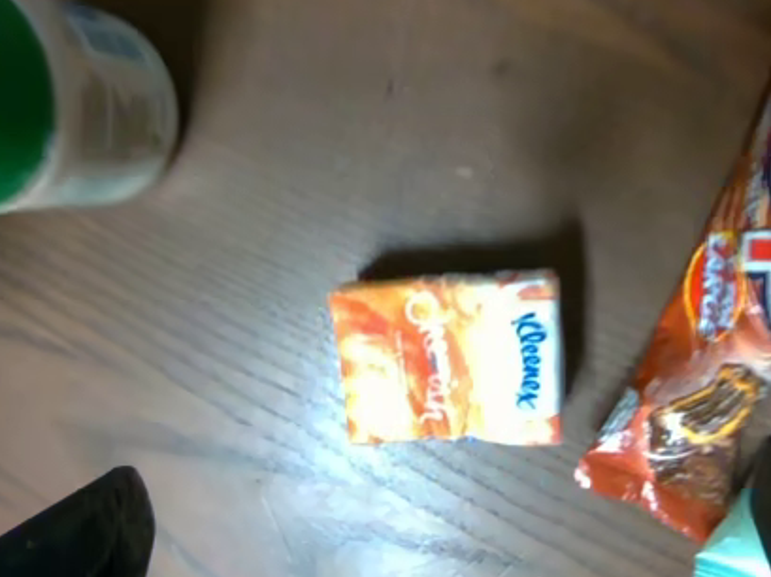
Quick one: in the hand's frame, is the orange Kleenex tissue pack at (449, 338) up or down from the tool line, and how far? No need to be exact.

Down by 2 cm.

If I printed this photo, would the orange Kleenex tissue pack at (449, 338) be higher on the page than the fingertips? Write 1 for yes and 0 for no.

1.

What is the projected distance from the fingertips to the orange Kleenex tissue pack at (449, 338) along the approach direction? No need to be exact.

9 cm.

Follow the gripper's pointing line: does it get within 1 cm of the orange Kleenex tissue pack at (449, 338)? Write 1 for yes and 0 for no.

0

